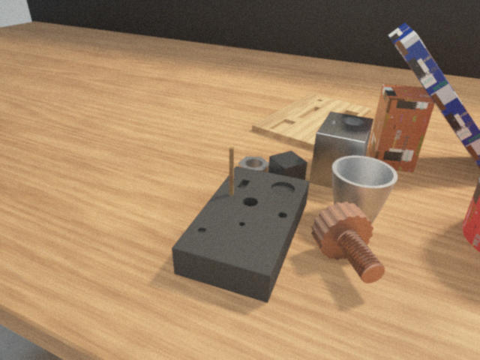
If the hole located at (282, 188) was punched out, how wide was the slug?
~2.4 cm.

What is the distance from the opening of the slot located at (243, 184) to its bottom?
~0.6 cm.

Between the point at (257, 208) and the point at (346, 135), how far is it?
~13.1 cm.

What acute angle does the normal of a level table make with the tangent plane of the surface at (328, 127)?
~88 deg.

